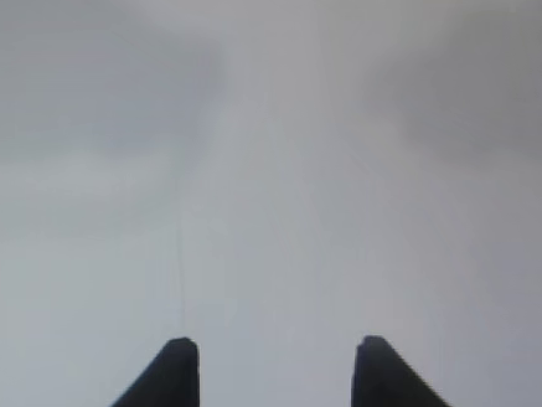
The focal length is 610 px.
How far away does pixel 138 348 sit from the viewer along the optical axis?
0.853ft

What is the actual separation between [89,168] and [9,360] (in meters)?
0.088

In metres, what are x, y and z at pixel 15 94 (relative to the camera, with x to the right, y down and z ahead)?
(-0.102, -0.043, 0.245)

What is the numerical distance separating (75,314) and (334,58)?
15.2 centimetres

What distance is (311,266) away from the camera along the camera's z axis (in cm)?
26.3

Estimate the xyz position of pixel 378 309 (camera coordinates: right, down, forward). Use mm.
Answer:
(47, 47, 268)

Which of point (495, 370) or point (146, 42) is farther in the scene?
point (495, 370)

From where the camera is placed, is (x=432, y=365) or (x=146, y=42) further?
(x=432, y=365)

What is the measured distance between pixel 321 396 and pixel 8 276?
144mm

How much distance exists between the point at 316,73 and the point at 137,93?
0.244 feet

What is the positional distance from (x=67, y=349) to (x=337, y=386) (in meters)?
0.118

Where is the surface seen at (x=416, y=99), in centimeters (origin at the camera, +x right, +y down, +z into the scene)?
(6.1, -4.4, 26.0)

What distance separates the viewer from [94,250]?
0.833ft

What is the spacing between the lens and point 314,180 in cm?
25.9

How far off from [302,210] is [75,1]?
4.86 inches

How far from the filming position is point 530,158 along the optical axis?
267mm

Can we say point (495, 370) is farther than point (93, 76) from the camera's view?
Yes

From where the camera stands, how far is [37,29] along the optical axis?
24.3 cm

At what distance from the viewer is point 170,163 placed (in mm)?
253

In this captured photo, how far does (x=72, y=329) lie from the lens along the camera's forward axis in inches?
10.10

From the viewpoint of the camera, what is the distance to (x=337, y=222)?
0.861 ft
